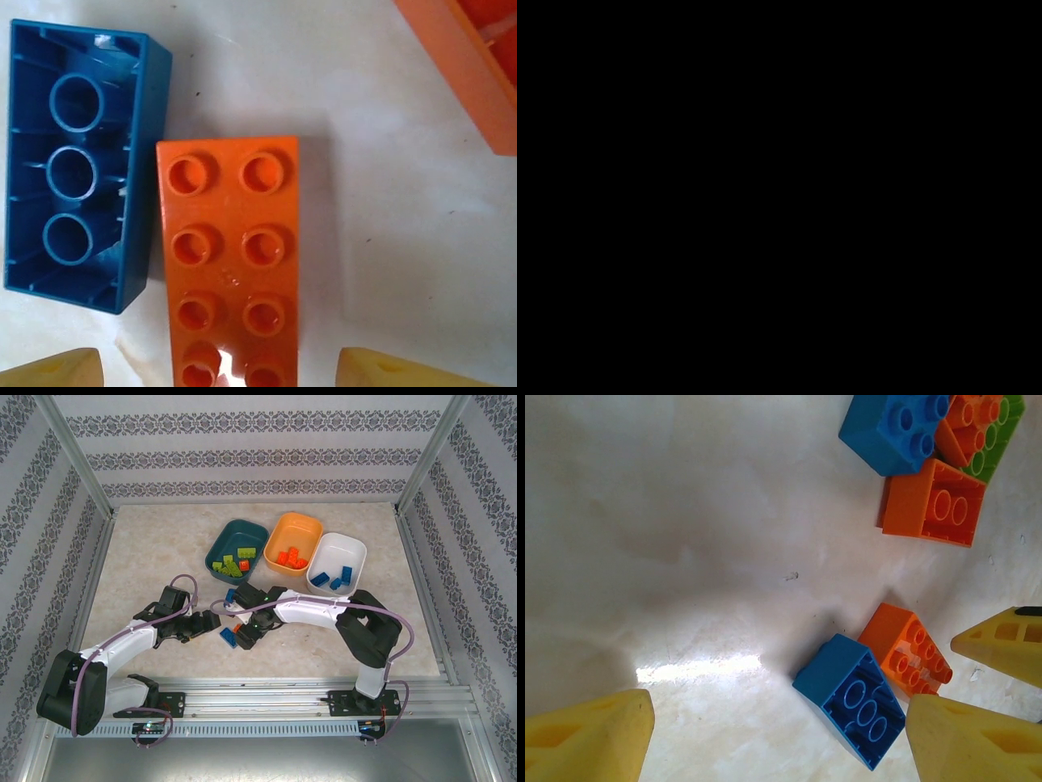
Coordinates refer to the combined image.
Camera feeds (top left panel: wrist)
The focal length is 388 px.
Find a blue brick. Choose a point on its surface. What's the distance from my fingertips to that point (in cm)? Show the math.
Where the fingertips would meet: at (219, 367), depth ~ 9.3 cm
Blue brick: at (85, 217), depth ~ 9.1 cm
Ahead = object depth - fingertip depth = 9.1 - 9.3 = -0.2 cm
Right of the fingertips ~ -3.2 cm
Down from the fingertips ~ -3.6 cm
Straight-line distance = sqrt(ahead**2 + right**2 + down**2) = sqrt((-0.2)**2 + (-3.2)**2 + (-3.6)**2) = 4.8 cm
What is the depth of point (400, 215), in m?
0.099
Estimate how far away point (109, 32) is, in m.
0.081
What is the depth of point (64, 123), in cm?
8.7
